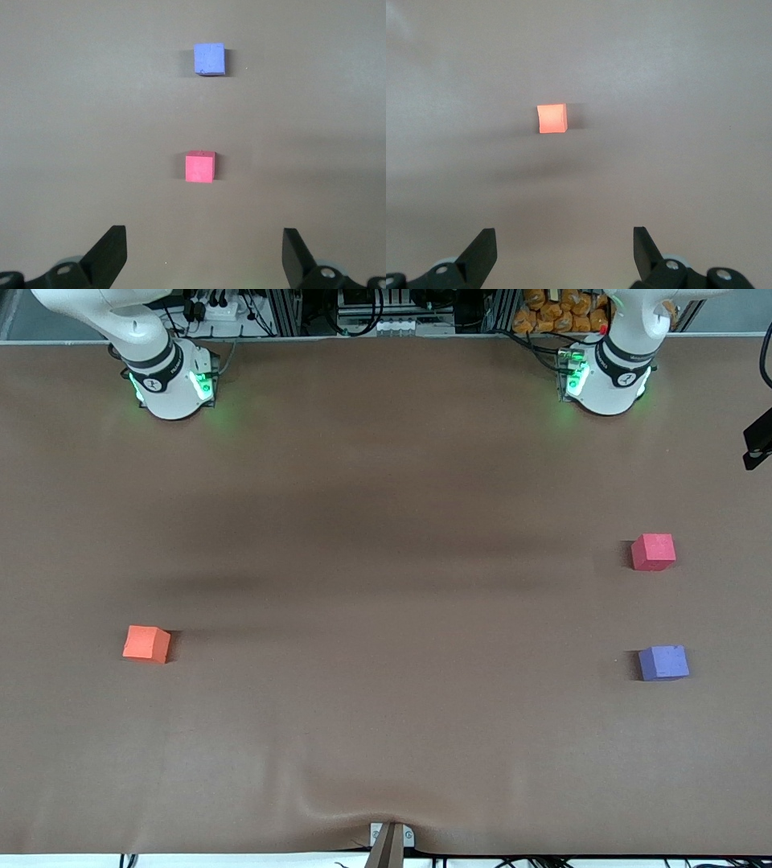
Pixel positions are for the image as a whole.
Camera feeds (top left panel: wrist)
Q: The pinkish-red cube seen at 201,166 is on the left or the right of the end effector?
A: left
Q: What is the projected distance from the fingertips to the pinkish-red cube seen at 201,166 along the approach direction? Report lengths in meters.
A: 0.421
